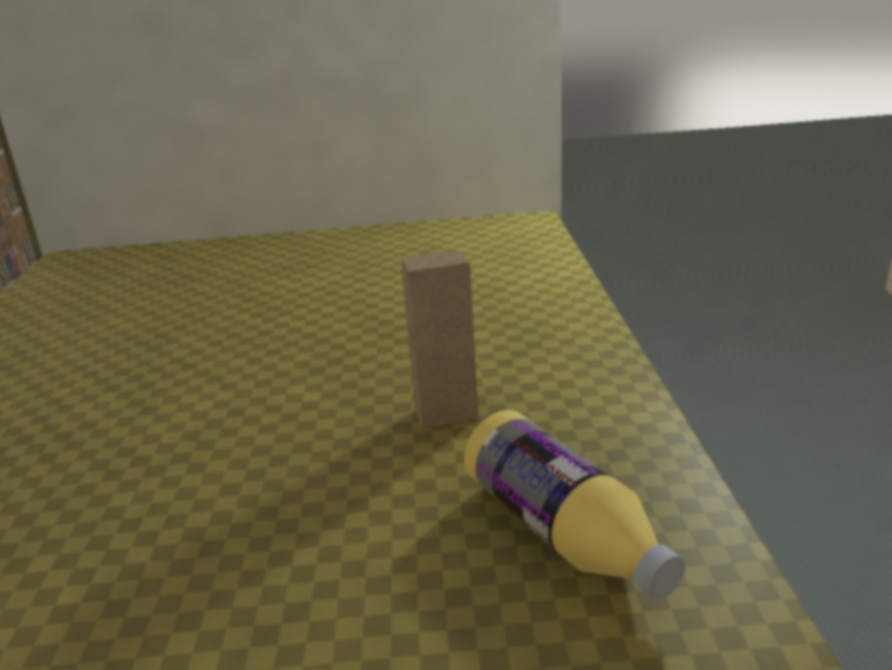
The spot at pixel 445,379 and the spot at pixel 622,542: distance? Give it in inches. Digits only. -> 9
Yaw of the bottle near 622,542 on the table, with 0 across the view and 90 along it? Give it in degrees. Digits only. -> 58
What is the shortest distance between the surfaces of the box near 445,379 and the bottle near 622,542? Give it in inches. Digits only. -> 3
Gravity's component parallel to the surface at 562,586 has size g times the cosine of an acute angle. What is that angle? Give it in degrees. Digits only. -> 90
